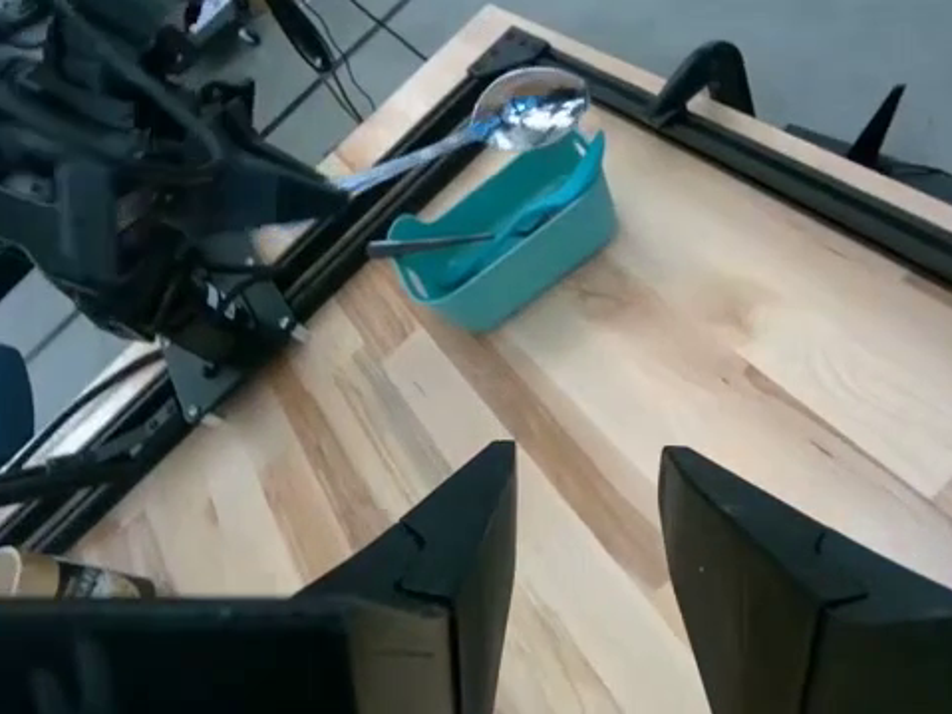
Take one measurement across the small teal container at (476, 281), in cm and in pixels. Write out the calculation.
Real size: about 15.2 cm
Edges: (408, 292), (608, 189)
Apparent size = sqrt((608 - 408)^2 + (292 - 189)^2) = 225 px
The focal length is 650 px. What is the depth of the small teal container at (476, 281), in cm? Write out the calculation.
Depth = focal length * real size / apparent size = 650 * 15.2 / 225 = 43.9 cm
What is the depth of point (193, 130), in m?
0.310
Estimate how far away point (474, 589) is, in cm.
6.8
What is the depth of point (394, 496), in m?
0.436
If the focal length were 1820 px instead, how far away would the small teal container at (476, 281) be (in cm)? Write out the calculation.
Depth = focal length * real size / apparent size = 1820 * 15.2 / 225 = 123.0 cm
